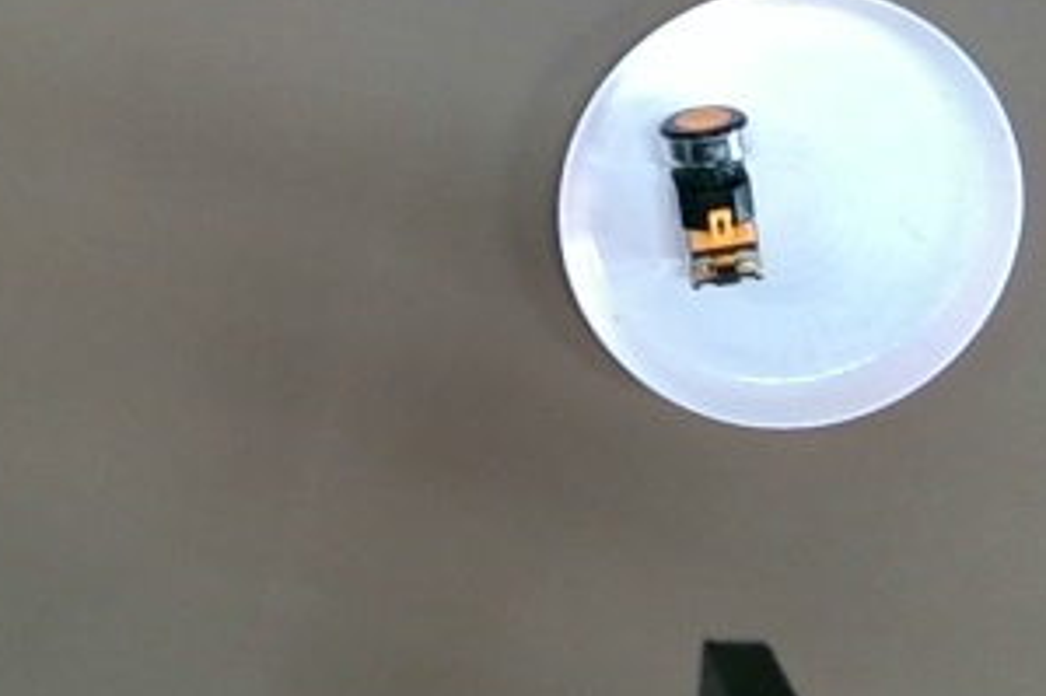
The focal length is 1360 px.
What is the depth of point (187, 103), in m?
0.583
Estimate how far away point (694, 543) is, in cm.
60.2
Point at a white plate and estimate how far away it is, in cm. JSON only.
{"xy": [879, 148], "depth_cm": 55.5}
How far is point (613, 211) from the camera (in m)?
0.572
